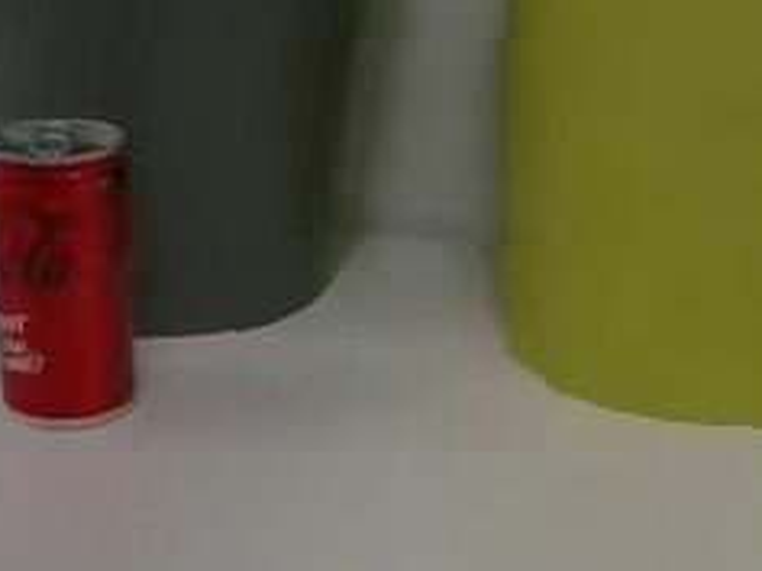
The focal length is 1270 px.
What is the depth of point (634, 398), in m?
0.496
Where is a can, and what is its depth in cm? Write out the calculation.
Position in the image: (59, 217)
Endpoints: (53, 120), (62, 423)
Size in pixels = √((62 - 53)² + (423 - 120)²) = 303 px
Physical size ≈ 11.2 cm
Depth = focal length × physical size / size in pixels = 1270 × 11.2 / 303 = 46.9 cm
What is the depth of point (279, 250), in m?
0.558
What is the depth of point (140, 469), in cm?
45.2
